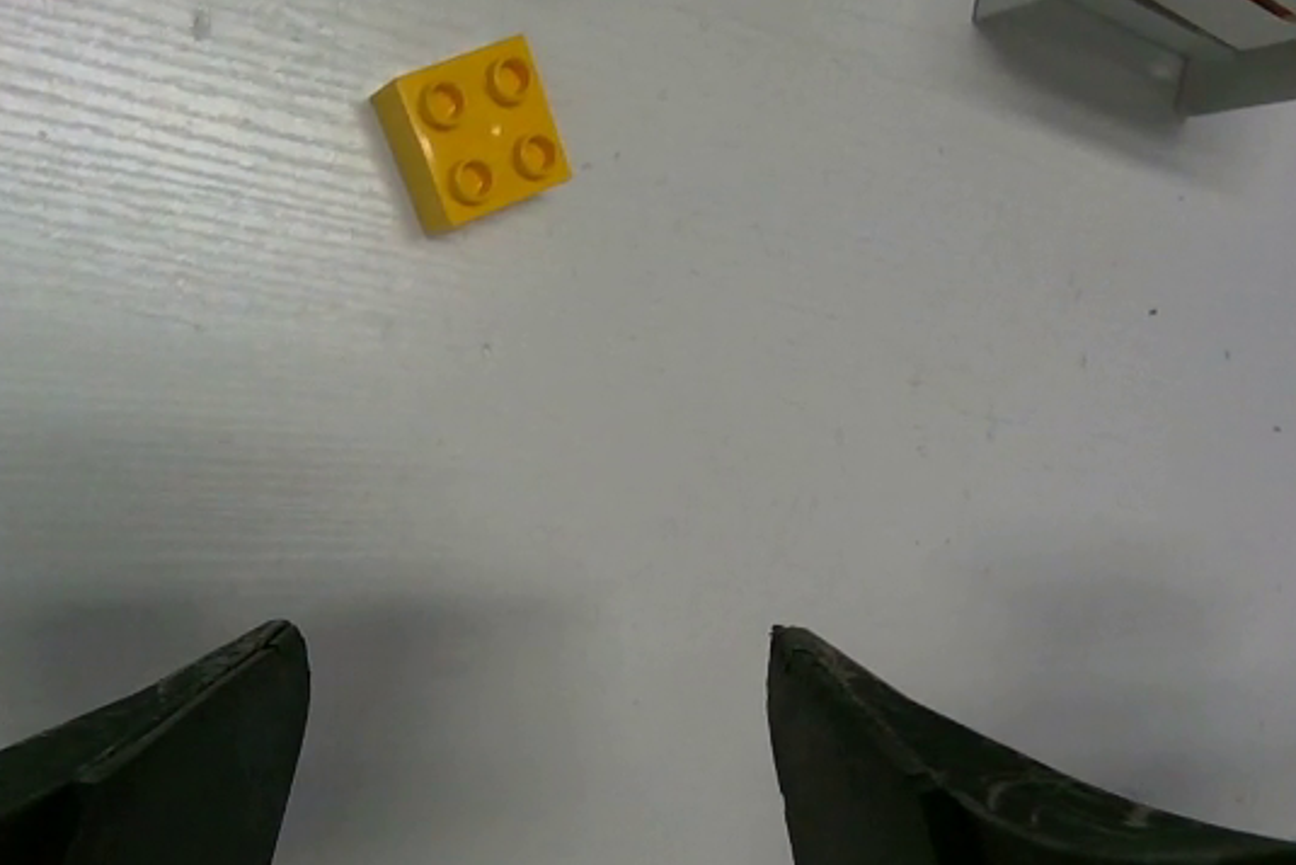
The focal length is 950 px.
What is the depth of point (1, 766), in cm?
8.8
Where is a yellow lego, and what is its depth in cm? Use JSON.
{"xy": [471, 129], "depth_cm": 20.1}
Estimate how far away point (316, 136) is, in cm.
20.6
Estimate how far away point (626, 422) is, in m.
0.254
